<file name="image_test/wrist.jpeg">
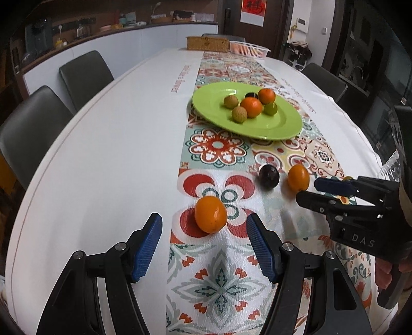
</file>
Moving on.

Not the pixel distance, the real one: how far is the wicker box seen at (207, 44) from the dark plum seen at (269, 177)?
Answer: 96.3 cm
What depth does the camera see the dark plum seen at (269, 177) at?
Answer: 17.1 cm
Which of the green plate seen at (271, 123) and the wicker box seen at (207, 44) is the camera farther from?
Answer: the wicker box
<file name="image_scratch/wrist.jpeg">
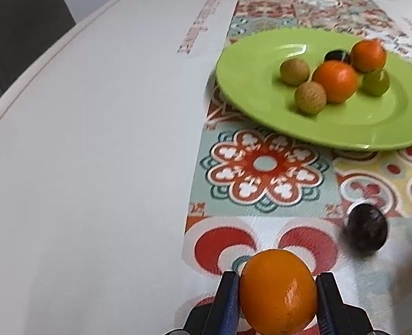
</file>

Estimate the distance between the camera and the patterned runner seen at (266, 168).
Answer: 21.4 cm
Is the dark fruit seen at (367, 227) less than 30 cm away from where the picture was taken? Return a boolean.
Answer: true
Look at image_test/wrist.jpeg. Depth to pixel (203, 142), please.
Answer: 22.6 cm
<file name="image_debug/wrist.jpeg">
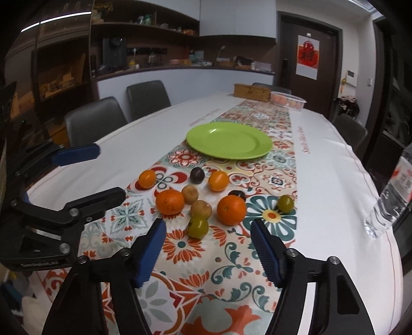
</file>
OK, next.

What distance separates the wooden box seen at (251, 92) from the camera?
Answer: 96.5 cm
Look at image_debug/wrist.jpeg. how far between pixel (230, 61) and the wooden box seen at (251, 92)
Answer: 138.2 cm
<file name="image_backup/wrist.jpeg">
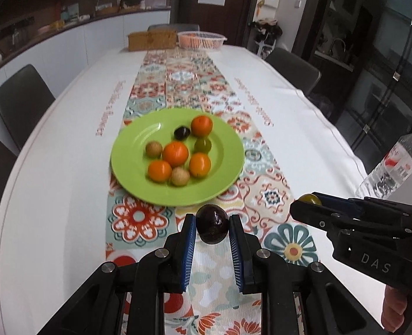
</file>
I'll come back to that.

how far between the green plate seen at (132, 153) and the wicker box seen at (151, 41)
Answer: 78.6 cm
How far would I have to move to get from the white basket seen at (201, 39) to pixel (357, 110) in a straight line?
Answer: 125.1 cm
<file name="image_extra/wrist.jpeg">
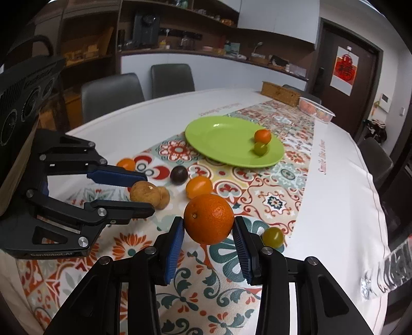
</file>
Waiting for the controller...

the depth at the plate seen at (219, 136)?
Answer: 35.1 cm
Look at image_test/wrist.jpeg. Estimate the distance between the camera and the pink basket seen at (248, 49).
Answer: 69.7 cm
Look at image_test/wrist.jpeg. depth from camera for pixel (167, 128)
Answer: 24.4 cm
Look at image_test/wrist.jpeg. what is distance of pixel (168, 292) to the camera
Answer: 11.2 cm
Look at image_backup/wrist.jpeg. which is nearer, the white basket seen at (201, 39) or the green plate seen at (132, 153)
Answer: the green plate
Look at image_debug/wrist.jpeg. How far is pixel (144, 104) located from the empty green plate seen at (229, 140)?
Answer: 91.8 cm
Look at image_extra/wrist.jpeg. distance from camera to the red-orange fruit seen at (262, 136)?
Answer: 32.7 cm
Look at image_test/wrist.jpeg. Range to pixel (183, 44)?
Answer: 136.0 cm
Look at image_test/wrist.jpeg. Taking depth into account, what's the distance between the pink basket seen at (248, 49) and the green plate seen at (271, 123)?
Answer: 80.2 cm
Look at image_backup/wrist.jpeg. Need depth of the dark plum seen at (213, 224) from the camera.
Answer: 11.5 cm
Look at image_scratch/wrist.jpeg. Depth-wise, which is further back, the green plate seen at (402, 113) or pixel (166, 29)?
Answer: pixel (166, 29)
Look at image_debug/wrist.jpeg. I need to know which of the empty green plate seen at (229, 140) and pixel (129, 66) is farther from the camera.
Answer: pixel (129, 66)
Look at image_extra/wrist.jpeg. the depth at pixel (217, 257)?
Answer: 15.9 cm
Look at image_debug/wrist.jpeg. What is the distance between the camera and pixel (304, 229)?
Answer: 19.9 cm
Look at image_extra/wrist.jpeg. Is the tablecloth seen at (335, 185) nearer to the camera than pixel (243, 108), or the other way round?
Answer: the tablecloth seen at (335, 185)
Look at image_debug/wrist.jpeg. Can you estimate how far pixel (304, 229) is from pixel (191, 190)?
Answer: 18.2 cm
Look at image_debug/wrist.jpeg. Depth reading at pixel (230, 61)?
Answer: 182.7 cm
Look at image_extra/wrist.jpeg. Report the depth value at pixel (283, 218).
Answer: 20.8 cm
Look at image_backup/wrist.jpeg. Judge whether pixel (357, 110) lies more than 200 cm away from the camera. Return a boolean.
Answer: false
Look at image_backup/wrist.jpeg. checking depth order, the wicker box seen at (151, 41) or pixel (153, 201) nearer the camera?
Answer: pixel (153, 201)
